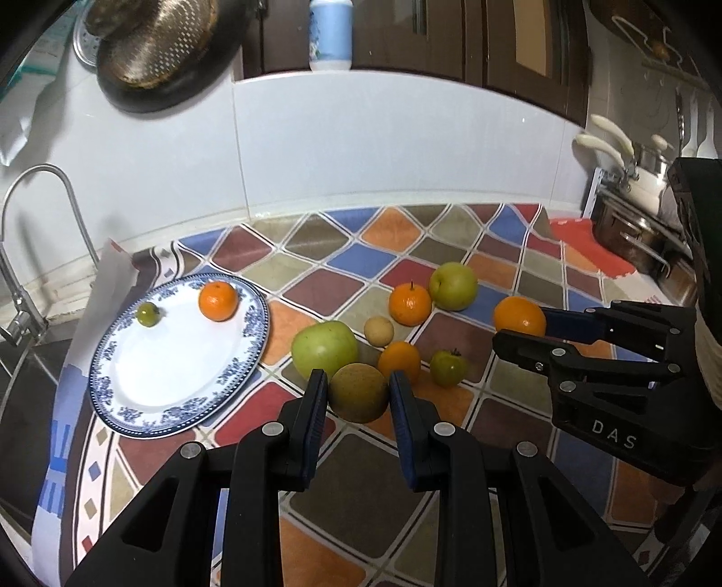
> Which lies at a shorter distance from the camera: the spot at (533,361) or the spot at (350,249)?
The spot at (533,361)
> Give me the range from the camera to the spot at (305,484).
~0.064 meters
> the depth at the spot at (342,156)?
~0.348 meters
